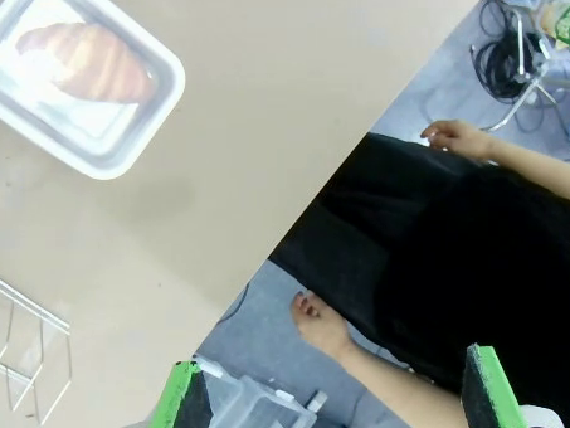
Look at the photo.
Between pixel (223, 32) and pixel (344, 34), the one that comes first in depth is pixel (223, 32).
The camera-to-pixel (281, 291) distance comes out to 174cm.
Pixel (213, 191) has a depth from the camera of 52cm.
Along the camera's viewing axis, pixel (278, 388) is 186cm out.
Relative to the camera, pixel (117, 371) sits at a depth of 51cm.
